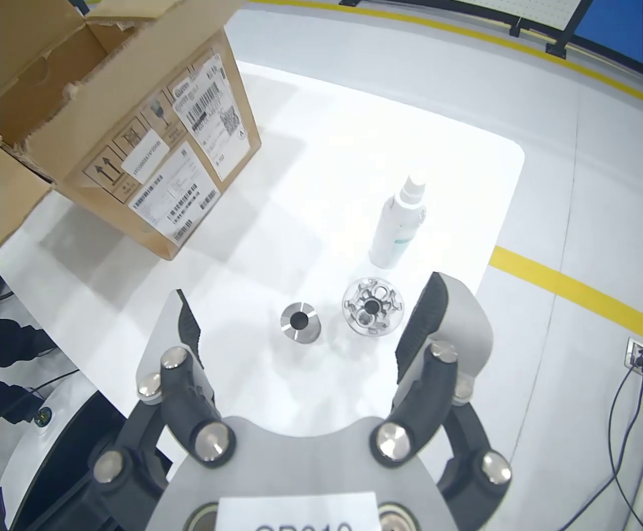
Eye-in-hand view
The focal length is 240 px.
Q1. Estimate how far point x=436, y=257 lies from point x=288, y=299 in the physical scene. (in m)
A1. Best guess: 0.192 m.

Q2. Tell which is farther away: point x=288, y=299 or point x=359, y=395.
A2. Point x=288, y=299.

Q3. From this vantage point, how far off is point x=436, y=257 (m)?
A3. 0.299 m, roughly.

